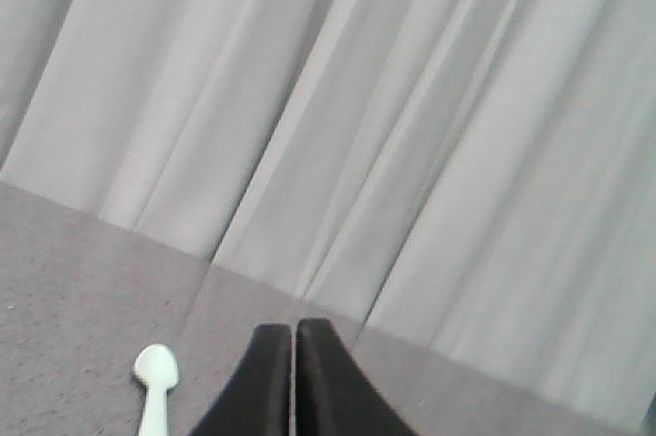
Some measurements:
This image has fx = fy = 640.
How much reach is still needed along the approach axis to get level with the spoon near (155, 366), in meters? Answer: around 0.297 meters
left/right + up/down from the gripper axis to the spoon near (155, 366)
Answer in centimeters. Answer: 9.4 centimeters left / 21.4 centimeters down
